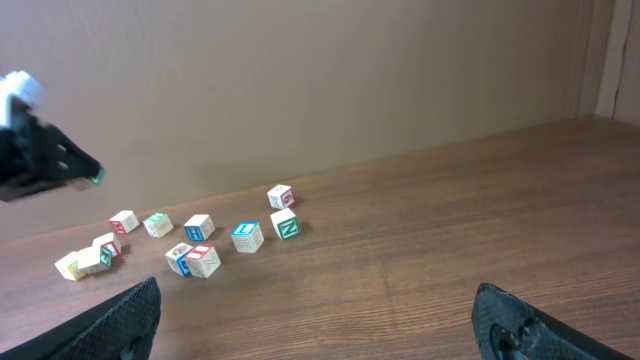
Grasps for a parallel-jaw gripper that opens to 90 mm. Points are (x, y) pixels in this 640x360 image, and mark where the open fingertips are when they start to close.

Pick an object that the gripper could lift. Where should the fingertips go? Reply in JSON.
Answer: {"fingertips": [[191, 282], [219, 250]]}

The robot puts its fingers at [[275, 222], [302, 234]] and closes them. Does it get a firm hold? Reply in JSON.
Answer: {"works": true}

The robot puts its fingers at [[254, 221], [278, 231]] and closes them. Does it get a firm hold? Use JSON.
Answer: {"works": false, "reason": "finger_hits_object"}

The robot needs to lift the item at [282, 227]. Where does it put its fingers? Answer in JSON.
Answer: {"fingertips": [[271, 232], [303, 225]]}

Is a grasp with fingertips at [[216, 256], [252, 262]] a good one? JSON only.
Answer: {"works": false, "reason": "misses"}

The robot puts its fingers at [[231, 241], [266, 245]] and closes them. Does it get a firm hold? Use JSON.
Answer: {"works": true}

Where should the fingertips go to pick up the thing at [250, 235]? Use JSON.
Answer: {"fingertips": [[240, 257], [263, 229]]}

